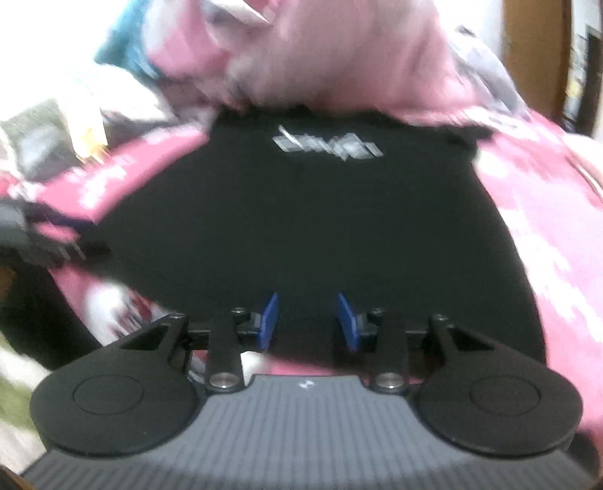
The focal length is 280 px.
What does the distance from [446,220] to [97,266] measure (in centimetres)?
34.4

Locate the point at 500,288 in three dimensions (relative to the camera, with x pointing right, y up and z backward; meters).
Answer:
(0.148, -0.039, -0.175)

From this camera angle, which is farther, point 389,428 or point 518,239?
point 518,239

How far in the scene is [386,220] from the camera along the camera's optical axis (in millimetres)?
253

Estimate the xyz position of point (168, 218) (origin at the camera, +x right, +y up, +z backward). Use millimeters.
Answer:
(-150, 21, -278)

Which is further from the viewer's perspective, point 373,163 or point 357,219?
point 373,163

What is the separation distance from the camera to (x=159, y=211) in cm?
29.1

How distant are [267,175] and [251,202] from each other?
0.069 meters

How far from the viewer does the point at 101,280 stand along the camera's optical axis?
20.5 centimetres

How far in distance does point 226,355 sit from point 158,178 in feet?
1.251

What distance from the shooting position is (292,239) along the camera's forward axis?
238mm

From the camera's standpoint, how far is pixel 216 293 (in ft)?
0.622

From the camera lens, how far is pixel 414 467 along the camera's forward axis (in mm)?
31

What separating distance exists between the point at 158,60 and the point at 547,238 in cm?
88.2

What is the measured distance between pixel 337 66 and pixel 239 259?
1.415 ft

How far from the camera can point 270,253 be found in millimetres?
224

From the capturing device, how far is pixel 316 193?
0.300 m

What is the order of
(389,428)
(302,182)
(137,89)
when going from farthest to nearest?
1. (137,89)
2. (302,182)
3. (389,428)

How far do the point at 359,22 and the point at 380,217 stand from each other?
0.383 metres

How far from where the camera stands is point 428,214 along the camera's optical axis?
25.7 centimetres

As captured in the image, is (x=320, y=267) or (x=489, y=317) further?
(x=320, y=267)

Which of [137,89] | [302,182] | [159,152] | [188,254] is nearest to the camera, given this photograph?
[188,254]

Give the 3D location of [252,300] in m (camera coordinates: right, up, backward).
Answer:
(-0.036, -0.042, -0.179)
